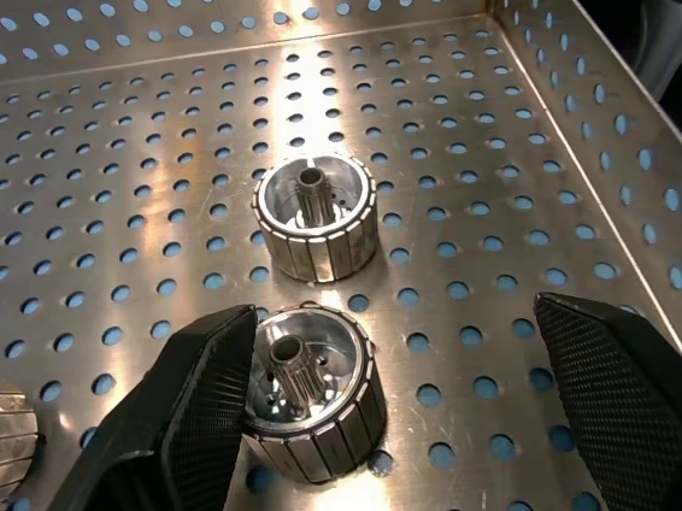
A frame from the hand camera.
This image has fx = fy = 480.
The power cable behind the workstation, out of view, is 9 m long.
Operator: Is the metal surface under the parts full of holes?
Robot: Yes, it is.
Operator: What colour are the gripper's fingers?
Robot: The gripper's fingers are black.
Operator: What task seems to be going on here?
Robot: The gripper seems to be picking up or placing round ribbed metal parts in a perforated metal bin.
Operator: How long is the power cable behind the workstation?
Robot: The power cable is 9 m long.
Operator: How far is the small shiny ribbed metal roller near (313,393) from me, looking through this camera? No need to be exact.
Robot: about 10 centimetres
